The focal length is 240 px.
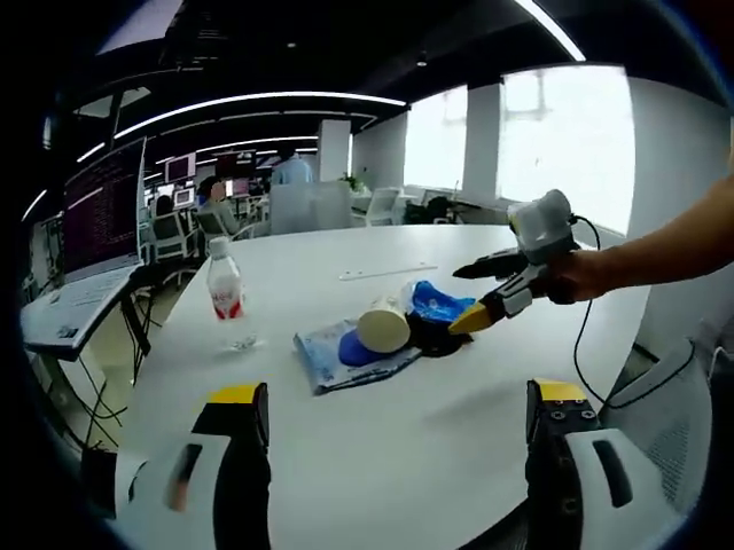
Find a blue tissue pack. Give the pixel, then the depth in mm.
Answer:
(436, 305), 402 mm

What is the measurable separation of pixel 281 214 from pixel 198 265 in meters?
2.190

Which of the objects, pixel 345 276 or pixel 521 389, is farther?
pixel 345 276

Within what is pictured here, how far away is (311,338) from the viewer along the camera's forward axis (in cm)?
35.4

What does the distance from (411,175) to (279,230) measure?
3685mm

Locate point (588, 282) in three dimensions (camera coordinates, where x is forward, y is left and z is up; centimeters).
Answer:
(21.3, -23.1, 0.1)

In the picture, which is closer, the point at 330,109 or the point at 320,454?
the point at 320,454

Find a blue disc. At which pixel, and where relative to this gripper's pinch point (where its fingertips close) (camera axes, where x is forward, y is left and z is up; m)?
(354,348), offset (0.219, 0.048, -0.046)

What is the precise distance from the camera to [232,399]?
80 millimetres

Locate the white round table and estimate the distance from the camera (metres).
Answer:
(379, 458), 0.199 metres

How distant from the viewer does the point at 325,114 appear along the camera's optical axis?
4.268 meters

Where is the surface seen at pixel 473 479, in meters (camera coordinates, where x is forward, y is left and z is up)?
(0.171, -0.082, -0.194)

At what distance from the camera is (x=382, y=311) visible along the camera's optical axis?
0.322 meters

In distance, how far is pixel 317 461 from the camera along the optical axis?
7.42 inches

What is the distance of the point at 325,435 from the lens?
21.9 centimetres

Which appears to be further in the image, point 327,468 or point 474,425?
point 474,425

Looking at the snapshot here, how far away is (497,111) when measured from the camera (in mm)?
2298

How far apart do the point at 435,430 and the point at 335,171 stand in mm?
5660

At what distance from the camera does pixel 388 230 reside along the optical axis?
1.153m

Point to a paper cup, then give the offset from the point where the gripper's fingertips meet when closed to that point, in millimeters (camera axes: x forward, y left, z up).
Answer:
[382,329], offset (205, 8, -13)

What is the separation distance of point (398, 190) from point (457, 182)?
116.8 cm
